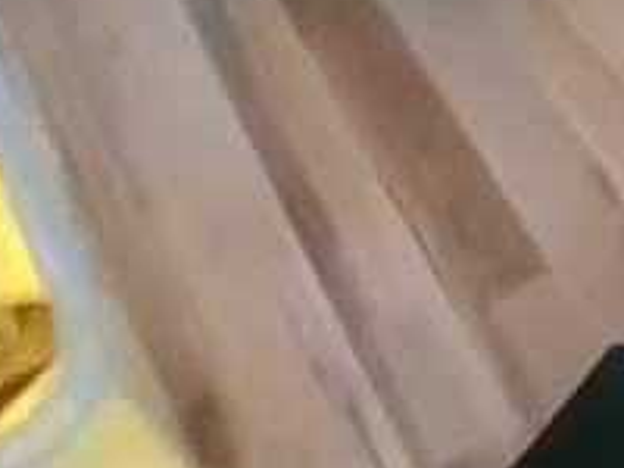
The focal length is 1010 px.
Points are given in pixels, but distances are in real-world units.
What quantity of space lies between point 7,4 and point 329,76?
0.604 ft

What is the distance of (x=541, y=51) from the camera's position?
48.0 centimetres

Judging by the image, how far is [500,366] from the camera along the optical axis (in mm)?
413

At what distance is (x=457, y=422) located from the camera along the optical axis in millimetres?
407

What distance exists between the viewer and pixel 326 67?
0.509 meters

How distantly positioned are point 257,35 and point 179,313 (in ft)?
0.493

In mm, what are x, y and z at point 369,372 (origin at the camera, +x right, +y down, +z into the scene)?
(25, 57, 427)

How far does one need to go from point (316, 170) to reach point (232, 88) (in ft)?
0.221

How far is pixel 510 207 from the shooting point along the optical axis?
0.445 metres

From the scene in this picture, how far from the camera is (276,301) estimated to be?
45.5cm

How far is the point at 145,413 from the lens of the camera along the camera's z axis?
0.389 meters

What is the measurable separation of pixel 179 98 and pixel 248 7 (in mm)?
61

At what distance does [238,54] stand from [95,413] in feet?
0.905

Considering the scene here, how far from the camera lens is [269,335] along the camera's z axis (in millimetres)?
448

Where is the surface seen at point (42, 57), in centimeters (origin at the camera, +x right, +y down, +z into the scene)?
(-13.0, -8.9, 55.7)

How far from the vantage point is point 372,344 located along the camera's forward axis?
433 mm

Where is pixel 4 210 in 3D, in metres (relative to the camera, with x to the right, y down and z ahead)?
(-0.101, -0.008, 0.383)
